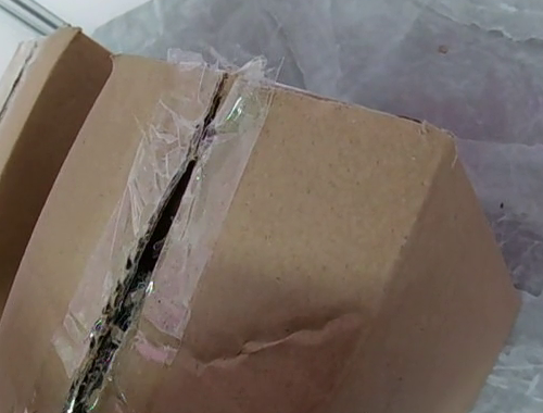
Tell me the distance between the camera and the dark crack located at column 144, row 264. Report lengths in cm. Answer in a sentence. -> Looking through the camera, the dark crack located at column 144, row 264 is about 10.8 centimeters away.
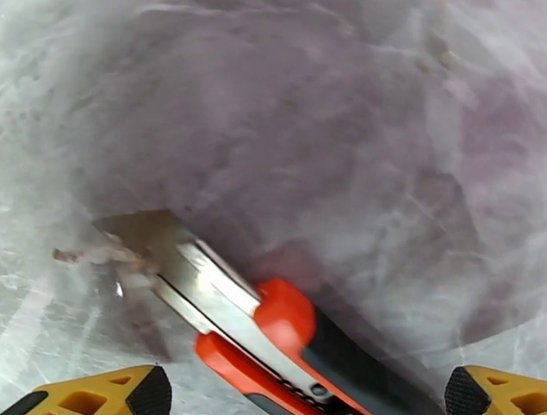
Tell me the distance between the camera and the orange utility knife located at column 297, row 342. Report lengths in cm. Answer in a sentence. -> Looking through the camera, the orange utility knife located at column 297, row 342 is about 7.8 centimeters away.
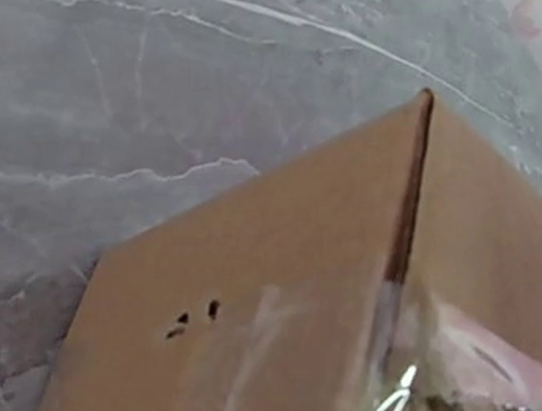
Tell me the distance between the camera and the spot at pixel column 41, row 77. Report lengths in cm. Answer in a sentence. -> Looking through the camera, the spot at pixel column 41, row 77 is about 25.4 centimeters away.
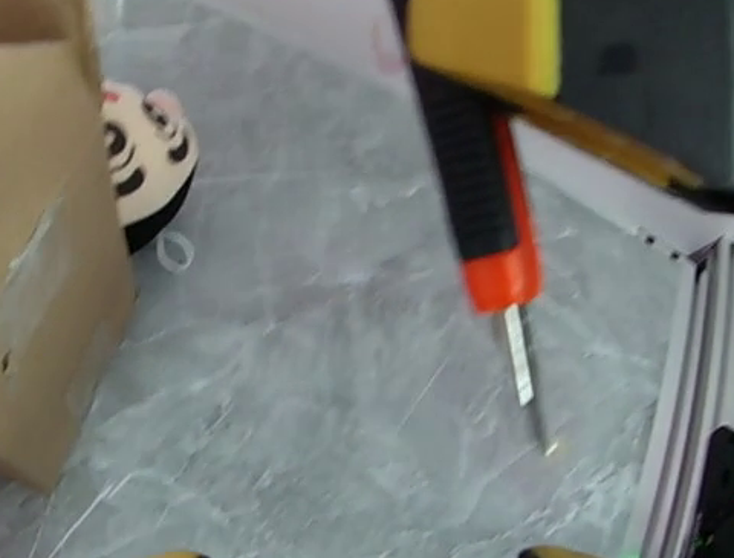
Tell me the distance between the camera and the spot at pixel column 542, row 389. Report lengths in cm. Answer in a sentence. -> Looking through the camera, the spot at pixel column 542, row 389 is about 41.8 centimeters away.
